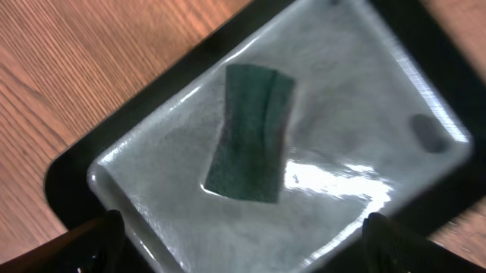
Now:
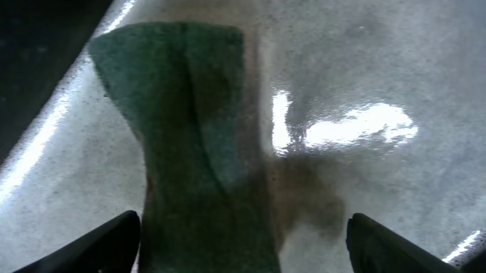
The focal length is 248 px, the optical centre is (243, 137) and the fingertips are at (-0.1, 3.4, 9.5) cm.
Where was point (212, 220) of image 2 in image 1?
[255, 159]
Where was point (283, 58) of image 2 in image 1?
[306, 96]
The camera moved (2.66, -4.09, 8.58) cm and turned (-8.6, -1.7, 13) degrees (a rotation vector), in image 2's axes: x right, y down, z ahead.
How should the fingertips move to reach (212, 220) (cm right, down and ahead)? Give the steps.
In image 1: (255, 159)
Lens distortion: small
Corrected for the turn = (255, 159) rotated by (8.6, 1.7, -13) degrees = (263, 118)
Shift in y = 118 − 220 = -102 px
Pixels from centre = 118 − 137 = -19 px
Depth = (focal length × move down − pixels from centre × move ahead) ÷ shift = (248 × (-4.09) − (-19) × 8.58) ÷ (-102) = (-1014.32 − (-163.02)) ÷ (-102) = -851.3 ÷ (-102) = 8.3 cm
Right of the camera = (x − centre x) × depth ÷ focal length = (212 − 243) × 8.3 ÷ 248 = -1.0 cm
Down from the camera = (y − centre y) × depth ÷ focal length = (220 − 137) × 8.3 ÷ 248 = 2.8 cm
Offset = (right, down, depth) − fingertips = (-1.0, 2.8, 8.3) − (-0.1, 3.4, 9.5) = (-0.9, -0.6, -1.2) cm
Between the fingers? maybe
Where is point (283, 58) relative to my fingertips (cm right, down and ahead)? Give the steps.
In image 1: (306, 96)
Lens distortion: small
Corrected for the turn = (306, 96) rotated by (8.6, 1.7, -13) degrees = (301, 41)
Shift in x = 301 − 283 = 18 px
Pixels from centre = 301 − 243 = 58 px
Depth = (focal length × move right − pixels from centre × move ahead) ÷ shift = (248 × 2.66 − 58 × 8.58) ÷ 18 = (659.68 − 497.64) ÷ 18 = 162.04 ÷ 18 = 9.0 cm
Right of the camera = (x − centre x) × depth ÷ focal length = (283 − 243) × 9.0 ÷ 248 = 1.5 cm
Down from the camera = (y − centre y) × depth ÷ focal length = (58 − 137) × 9.0 ÷ 248 = -2.9 cm
Offset = (right, down, depth) − fingertips = (1.5, -2.9, 9.0) − (-0.1, 3.4, 9.5) = (1.6, -6.3, -0.5) cm
Between the fingers? no
